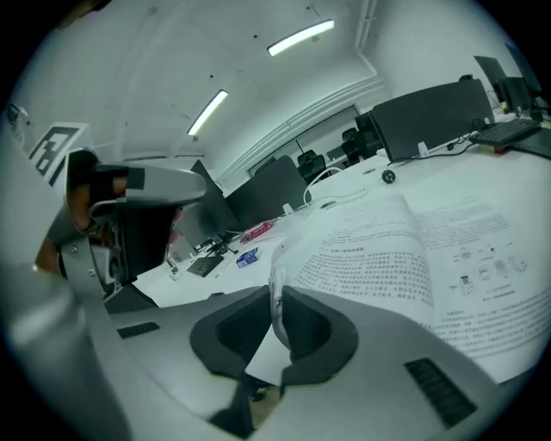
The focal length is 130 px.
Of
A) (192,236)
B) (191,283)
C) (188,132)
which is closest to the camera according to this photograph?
(191,283)

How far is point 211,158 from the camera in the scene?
11.645ft

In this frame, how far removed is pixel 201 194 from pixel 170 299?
0.662m

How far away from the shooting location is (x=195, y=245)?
87.8cm

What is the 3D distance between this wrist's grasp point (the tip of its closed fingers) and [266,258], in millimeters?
255

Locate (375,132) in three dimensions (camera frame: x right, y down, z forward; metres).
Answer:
(0.929, -0.840, 0.909)

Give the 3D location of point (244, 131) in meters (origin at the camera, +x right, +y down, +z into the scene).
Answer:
(-0.849, -2.297, 2.891)

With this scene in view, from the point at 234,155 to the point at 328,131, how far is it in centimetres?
257.7

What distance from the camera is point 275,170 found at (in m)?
0.562

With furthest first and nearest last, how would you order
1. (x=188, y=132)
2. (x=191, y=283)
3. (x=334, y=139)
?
(x=334, y=139) → (x=188, y=132) → (x=191, y=283)

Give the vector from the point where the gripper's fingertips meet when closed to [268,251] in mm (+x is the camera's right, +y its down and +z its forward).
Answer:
(-21, 41, 282)

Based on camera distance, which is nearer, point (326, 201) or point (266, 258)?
point (266, 258)

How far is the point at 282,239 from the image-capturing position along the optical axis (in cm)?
41.7

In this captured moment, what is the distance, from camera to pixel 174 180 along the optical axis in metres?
0.093

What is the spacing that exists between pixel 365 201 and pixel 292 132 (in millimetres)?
3324

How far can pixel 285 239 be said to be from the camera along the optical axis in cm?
39.2

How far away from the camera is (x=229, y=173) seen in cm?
371.5

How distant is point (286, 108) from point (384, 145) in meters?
3.003

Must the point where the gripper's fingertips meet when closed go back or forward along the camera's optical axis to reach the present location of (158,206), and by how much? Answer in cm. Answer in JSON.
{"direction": "back", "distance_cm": 2.1}

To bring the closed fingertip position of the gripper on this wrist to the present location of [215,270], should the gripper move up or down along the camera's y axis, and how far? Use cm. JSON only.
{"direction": "down", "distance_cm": 15.3}

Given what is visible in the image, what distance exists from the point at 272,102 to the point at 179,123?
2234mm

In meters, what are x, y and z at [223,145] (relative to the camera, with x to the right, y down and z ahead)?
(-1.524, -2.153, 3.227)

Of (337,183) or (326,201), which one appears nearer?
(326,201)

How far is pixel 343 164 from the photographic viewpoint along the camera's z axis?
2.566 metres

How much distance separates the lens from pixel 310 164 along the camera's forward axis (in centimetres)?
210.7

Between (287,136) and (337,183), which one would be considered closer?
(337,183)

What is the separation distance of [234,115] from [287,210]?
357.5 centimetres
